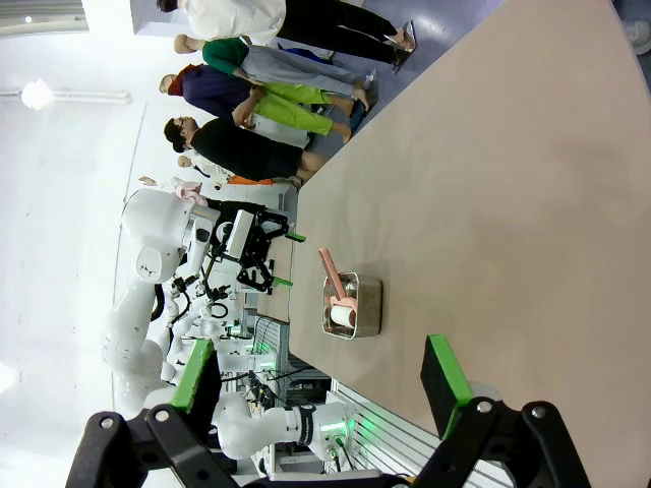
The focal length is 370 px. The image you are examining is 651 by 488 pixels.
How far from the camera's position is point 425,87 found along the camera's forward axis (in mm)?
596

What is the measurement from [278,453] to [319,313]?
1.57 m

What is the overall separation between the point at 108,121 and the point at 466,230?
536.7cm

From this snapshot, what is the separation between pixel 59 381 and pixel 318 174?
4.74 m

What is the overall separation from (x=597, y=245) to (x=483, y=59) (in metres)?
0.32

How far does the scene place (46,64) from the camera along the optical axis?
10.821 feet

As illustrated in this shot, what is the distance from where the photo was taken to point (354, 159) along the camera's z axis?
877 mm

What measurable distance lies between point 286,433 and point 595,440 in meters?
0.91

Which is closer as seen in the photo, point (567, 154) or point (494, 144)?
point (567, 154)

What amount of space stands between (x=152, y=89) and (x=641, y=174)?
215.04 inches

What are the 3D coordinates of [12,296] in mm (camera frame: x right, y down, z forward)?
(-4152, 618, 3580)

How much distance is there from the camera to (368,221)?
768mm

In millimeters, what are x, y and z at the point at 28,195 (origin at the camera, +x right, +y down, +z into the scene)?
(-4035, -729, 3803)

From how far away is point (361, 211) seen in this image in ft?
2.66

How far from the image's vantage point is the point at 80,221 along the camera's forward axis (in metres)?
4.10

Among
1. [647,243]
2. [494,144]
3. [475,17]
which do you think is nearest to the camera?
[647,243]

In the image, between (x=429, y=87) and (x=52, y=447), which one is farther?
(x=52, y=447)

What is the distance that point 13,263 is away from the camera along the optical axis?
3.63 m

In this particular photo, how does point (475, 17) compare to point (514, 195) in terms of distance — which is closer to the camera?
point (514, 195)

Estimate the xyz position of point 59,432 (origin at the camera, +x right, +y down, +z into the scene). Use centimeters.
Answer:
(-358.5, 245.2, 357.2)

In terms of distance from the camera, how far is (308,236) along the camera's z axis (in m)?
1.16

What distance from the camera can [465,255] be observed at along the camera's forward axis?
0.47 meters

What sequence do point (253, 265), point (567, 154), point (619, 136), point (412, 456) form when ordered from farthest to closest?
1. point (412, 456)
2. point (253, 265)
3. point (567, 154)
4. point (619, 136)
